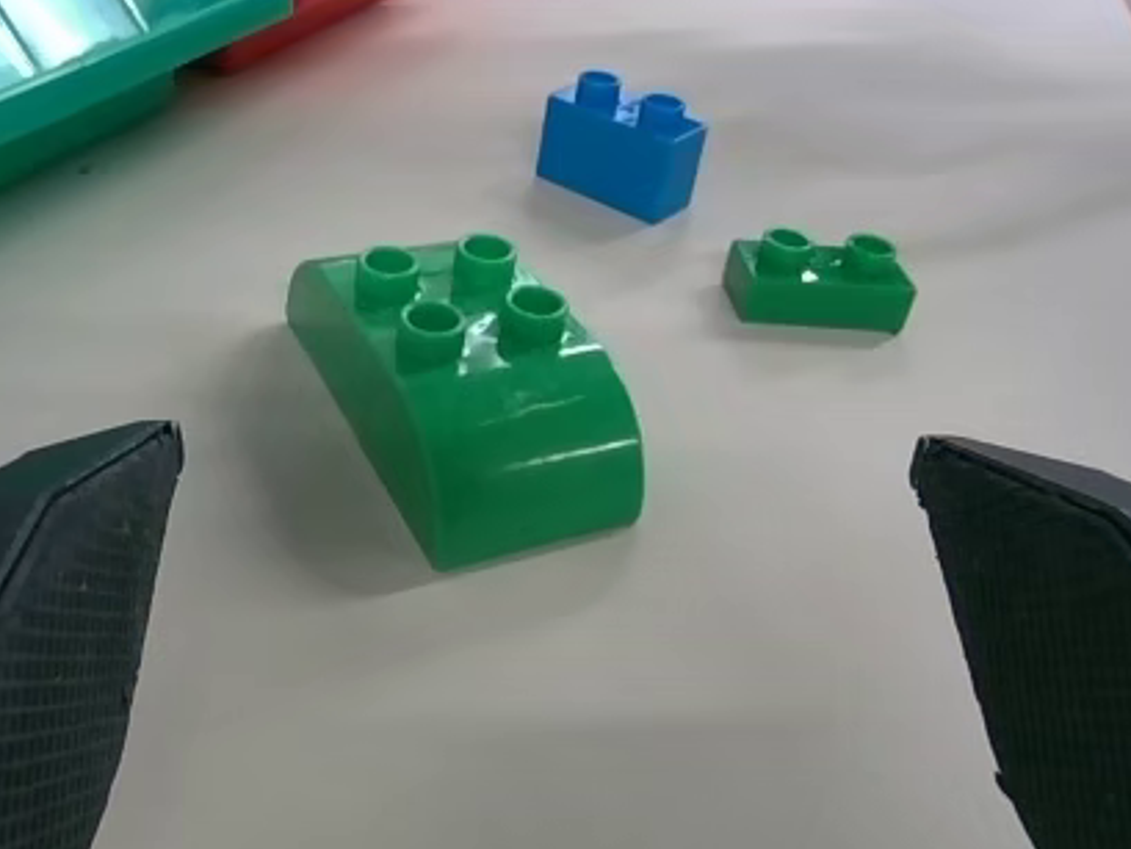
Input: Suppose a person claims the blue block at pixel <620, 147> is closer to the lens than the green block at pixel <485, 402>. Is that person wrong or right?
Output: wrong
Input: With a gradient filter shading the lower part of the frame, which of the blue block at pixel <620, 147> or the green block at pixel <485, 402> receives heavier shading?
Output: the green block
